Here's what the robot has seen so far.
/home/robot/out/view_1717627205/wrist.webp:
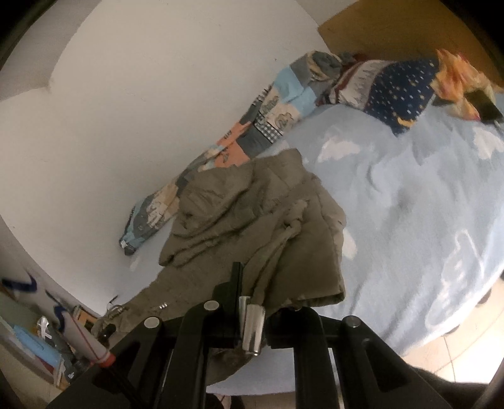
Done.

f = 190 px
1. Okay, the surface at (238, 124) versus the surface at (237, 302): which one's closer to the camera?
The surface at (237, 302)
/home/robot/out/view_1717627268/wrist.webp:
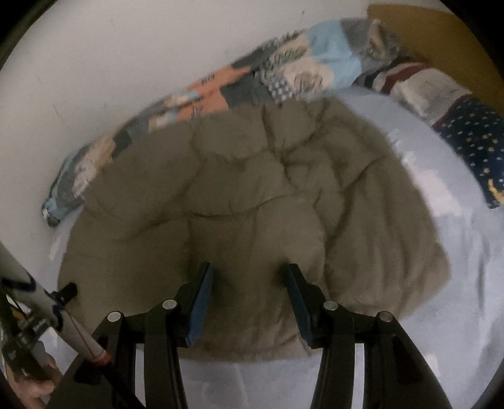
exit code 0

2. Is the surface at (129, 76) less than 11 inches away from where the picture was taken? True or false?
False
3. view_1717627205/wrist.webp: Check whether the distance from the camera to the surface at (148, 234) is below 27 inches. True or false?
False
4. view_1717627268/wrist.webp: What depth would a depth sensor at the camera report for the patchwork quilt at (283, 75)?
About 16 inches
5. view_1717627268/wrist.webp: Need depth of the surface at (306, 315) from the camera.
About 3 inches
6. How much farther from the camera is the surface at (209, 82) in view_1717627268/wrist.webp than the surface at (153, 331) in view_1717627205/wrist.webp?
18 inches
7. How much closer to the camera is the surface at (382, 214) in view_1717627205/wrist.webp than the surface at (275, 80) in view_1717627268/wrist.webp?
7 inches
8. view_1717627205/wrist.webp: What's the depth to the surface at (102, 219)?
About 43 inches
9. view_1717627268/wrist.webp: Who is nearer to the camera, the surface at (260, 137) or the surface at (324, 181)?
The surface at (324, 181)
